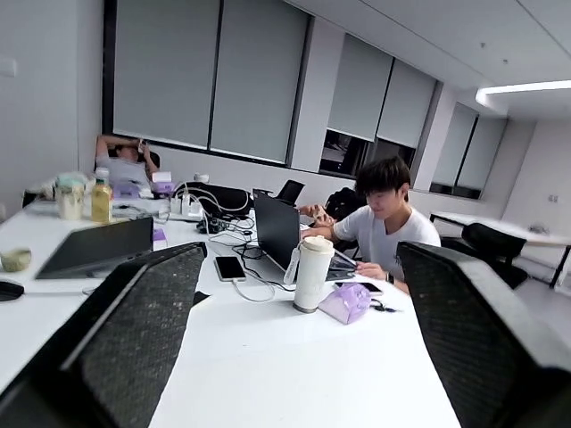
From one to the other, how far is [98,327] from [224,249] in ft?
3.198

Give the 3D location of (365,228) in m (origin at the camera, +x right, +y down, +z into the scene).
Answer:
(0.319, -0.009, 1.185)

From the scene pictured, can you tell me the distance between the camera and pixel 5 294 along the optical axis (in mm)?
525

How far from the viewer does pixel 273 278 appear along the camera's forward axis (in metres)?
0.848

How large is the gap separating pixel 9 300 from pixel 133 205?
817 millimetres

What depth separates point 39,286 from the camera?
593 mm

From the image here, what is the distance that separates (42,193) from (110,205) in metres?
0.392

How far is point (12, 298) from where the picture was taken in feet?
1.746

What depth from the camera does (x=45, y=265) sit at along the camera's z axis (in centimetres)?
66.3

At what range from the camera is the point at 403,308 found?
0.832 meters

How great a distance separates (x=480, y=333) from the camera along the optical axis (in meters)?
0.057

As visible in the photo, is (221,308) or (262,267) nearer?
(221,308)

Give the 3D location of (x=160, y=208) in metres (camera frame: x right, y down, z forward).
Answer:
(-0.638, -0.109, 1.299)

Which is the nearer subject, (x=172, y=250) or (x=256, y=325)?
(x=172, y=250)

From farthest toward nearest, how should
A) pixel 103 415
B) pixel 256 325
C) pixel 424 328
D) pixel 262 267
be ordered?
pixel 262 267, pixel 256 325, pixel 424 328, pixel 103 415

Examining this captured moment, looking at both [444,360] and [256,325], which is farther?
[256,325]

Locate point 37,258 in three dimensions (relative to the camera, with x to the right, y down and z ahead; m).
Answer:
(-0.667, 0.071, 0.702)

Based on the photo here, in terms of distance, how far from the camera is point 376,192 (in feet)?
3.255

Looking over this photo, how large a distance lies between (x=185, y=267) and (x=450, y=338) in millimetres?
75

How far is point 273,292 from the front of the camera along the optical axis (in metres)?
0.775

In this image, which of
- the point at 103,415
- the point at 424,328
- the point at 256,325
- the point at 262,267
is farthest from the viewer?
the point at 262,267

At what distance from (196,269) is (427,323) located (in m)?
0.074
